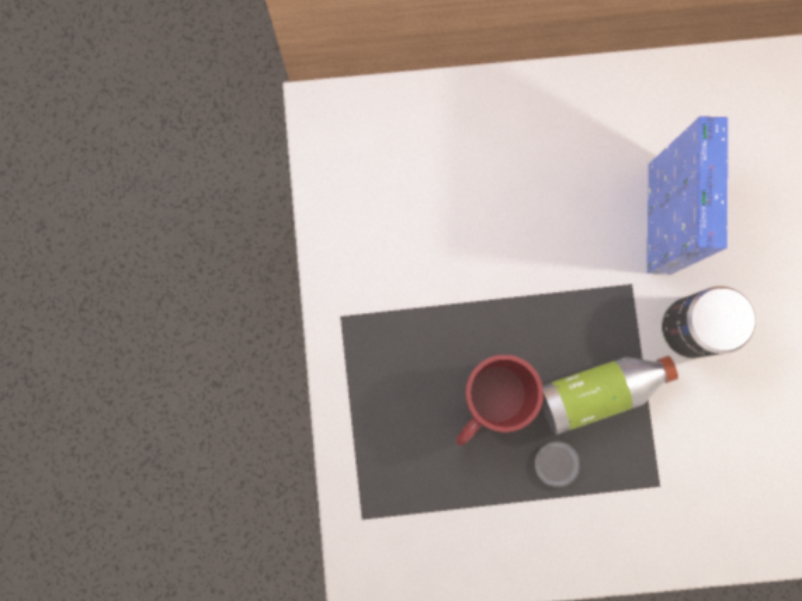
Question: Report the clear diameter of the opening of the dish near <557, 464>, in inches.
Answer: 1.9

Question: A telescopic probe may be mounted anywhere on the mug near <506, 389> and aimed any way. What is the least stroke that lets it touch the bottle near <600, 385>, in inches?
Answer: 0.3

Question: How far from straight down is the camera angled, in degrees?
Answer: 6

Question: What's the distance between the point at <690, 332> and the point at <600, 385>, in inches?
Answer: 4.5

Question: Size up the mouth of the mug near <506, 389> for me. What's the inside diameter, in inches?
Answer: 2.9

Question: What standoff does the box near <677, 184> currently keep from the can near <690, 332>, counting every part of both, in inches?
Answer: 1.2

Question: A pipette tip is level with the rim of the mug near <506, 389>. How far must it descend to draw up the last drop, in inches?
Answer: 2.9

